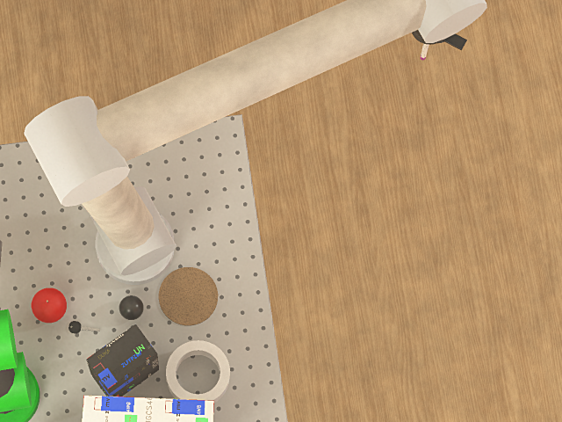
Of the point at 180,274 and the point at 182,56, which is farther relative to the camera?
the point at 182,56

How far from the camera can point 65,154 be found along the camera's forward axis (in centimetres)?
232.6

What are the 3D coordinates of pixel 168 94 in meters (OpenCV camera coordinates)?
(-0.155, -0.160, 2.380)

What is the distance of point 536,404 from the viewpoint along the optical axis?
12.423ft

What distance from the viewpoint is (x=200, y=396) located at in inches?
115.82

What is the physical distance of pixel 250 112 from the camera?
12.875 feet

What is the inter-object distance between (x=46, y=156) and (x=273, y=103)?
162.7cm

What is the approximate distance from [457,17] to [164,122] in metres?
0.460

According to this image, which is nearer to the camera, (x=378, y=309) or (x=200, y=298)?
(x=200, y=298)

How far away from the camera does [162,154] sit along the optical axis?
309.8 centimetres

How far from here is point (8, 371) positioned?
274.8cm

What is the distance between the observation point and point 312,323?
3807mm

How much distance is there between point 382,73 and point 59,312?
126.7 cm

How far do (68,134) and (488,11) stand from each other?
74.32 inches

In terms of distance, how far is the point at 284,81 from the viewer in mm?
2432

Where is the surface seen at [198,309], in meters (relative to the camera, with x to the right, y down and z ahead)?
(-0.144, 0.173, 3.025)

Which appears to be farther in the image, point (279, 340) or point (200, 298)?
point (279, 340)

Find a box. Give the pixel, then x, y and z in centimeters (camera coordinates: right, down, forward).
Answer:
(124,362), at (-25.7, 24.8, 283.6)
